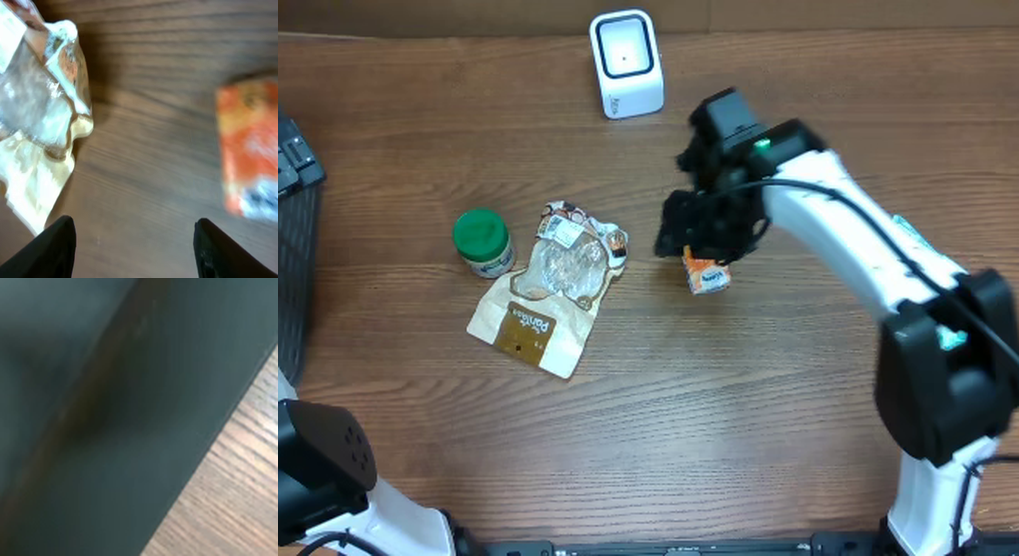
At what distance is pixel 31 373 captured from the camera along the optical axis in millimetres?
315

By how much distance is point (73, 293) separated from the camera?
0.306 metres

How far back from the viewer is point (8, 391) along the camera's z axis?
318 mm

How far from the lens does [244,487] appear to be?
13.48 inches

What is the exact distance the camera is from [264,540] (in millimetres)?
346

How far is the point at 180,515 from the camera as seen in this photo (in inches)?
13.71

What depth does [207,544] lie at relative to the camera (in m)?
0.350

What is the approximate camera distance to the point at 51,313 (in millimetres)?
309
